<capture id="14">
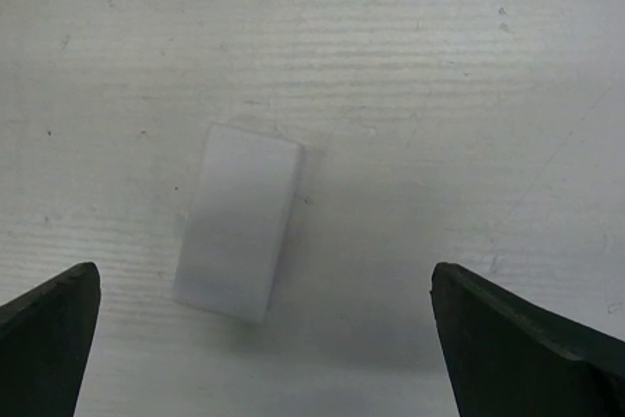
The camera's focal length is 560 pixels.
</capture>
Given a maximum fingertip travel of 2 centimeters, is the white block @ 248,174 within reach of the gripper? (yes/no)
No
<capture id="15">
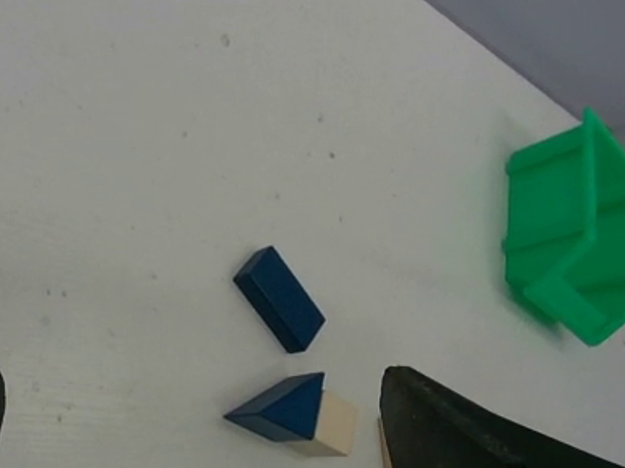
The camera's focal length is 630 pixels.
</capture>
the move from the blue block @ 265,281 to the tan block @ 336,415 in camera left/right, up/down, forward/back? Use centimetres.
Right by 3.9 centimeters, then down by 7.5 centimeters, then back by 0.8 centimeters
